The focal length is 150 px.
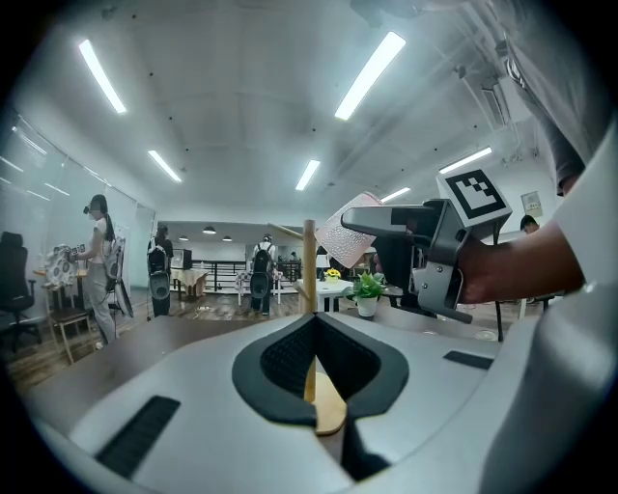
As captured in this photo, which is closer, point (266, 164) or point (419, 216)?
point (419, 216)

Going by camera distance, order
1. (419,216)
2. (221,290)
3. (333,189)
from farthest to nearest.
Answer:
(333,189), (221,290), (419,216)

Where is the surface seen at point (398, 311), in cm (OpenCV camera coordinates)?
(46.7, 36.3, 67.0)

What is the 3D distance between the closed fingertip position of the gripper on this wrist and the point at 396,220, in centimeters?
11.0

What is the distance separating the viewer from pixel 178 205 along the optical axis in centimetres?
340.8

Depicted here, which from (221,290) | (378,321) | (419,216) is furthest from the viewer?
(221,290)

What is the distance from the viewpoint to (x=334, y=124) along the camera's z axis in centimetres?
236.7

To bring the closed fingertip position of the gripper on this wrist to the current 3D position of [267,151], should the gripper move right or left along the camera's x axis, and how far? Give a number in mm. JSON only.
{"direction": "left", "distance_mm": 1048}

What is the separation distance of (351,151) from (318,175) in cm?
133.9

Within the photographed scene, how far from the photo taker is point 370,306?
2.087ft

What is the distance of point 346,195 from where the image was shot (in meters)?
5.024

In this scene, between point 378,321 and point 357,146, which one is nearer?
point 378,321

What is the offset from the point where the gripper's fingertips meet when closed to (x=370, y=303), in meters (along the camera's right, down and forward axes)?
(0.274, 0.233, 0.525)

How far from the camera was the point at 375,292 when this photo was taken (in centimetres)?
63.8

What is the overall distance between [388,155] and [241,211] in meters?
4.258

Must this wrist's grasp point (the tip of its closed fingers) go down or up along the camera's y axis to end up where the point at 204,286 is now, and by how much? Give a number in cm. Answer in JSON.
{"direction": "down", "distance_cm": 109.0}

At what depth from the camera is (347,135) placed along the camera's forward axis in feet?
8.514

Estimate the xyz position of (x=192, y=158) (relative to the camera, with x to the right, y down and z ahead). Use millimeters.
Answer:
(-3085, -2219, 2857)

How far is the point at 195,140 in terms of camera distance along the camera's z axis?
2.350 m

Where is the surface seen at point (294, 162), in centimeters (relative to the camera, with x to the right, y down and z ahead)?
(-41.8, -213.6, 353.5)

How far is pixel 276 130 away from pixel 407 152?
296.8 cm

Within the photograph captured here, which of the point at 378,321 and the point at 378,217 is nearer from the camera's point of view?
the point at 378,217

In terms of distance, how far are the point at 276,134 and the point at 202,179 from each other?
9.259 feet

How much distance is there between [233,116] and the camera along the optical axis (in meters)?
2.032

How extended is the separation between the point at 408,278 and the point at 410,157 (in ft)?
13.497

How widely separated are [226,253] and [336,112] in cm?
637.3

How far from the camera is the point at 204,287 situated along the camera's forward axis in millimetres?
3322
